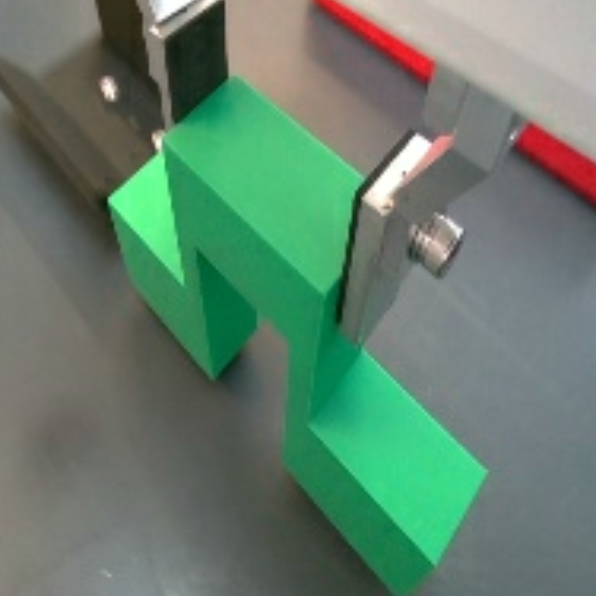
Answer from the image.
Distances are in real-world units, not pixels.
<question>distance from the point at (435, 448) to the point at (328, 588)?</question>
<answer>Roughly 67 mm</answer>
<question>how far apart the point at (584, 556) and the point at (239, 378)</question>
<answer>Roughly 155 mm</answer>
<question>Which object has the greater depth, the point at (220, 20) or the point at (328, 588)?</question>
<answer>The point at (328, 588)</answer>
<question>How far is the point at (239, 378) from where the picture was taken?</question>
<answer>Roughly 232 mm</answer>
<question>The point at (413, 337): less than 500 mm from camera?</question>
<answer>Yes</answer>
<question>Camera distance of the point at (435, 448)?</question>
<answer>Roughly 165 mm</answer>
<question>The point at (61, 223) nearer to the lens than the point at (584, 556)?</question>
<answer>No</answer>
